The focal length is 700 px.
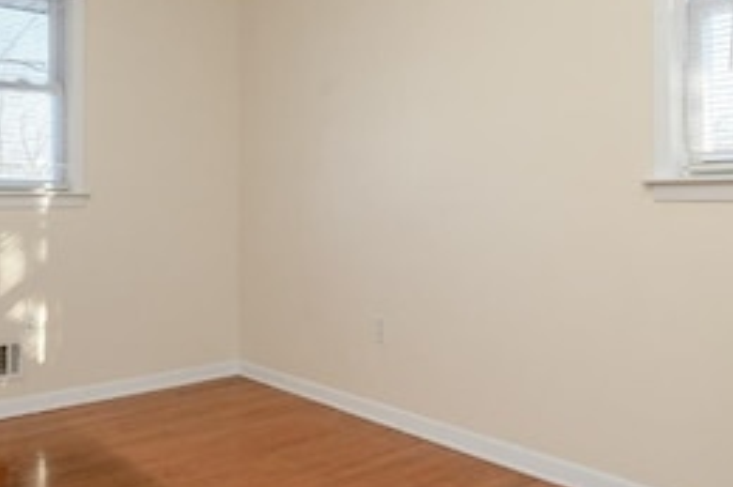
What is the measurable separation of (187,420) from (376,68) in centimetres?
202

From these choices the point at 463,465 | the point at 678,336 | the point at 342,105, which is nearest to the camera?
the point at 678,336

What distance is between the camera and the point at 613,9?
2.61m

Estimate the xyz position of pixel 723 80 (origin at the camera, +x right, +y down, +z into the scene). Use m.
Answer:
(1.17, -0.56, 2.46)

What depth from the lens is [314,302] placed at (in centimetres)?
395

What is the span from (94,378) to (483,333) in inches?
84.8

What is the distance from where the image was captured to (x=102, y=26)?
148 inches

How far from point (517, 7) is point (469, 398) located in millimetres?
1676

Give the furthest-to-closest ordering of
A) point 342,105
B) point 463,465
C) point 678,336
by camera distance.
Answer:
point 342,105 > point 463,465 > point 678,336

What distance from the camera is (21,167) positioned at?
3.55 metres

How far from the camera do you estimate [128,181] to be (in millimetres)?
3906

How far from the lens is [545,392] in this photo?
2.90 metres

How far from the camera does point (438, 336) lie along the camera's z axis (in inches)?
130

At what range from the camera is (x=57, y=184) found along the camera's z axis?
3.65 meters

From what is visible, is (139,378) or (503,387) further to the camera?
(139,378)

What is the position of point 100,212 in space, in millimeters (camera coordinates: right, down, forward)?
(-1526, -182, 3796)

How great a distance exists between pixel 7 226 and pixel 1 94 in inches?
27.7

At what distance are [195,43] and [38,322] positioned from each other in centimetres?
189

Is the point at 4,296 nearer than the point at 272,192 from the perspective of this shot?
Yes

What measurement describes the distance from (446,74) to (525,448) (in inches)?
64.3

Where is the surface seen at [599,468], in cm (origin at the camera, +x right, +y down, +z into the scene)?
(83, 82, 276)

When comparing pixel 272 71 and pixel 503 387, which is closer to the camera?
pixel 503 387

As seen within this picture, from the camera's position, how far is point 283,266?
13.5ft
